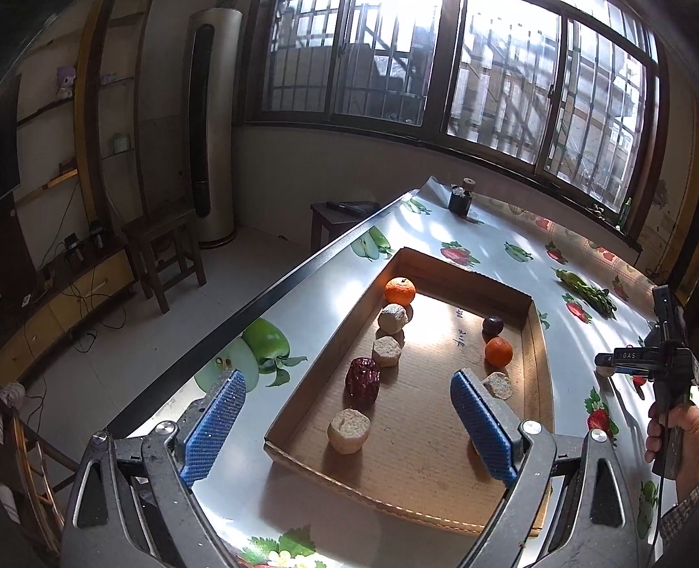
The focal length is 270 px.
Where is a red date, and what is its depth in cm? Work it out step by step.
Location: (362, 373)
Edges: (345, 384), (379, 384)
Apparent span = 379 - 345 = 34 px
Actual span ~ 2.7 cm
Depth = focal length * actual span / apparent span = 270 * 2.7 / 34 = 21.4 cm
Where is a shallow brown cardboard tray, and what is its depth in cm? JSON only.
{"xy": [418, 468], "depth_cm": 16.7}
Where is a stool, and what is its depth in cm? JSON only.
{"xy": [173, 219], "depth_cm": 110.2}
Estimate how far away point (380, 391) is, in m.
0.221
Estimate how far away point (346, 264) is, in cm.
33.9
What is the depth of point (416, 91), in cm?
115.9
